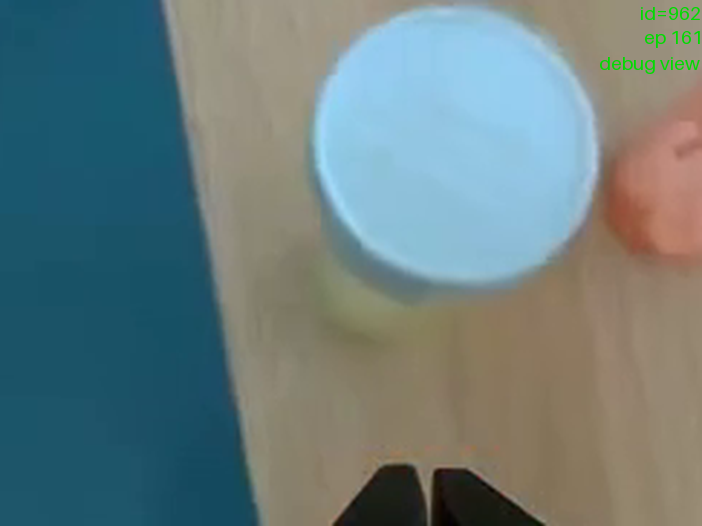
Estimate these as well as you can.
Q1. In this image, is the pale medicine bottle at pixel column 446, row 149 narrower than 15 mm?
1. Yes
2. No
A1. 2

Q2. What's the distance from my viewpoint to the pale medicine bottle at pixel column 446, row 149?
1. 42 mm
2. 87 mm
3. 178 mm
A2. 2

